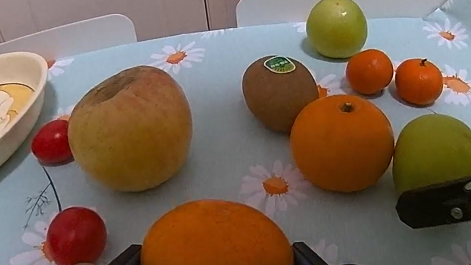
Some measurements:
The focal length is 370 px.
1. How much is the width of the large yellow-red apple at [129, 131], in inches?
2.7 in
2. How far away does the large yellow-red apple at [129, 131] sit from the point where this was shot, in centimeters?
17.8 cm
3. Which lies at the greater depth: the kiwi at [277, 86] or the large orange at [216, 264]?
The kiwi
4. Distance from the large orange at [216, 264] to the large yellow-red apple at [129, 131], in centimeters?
8.8 cm
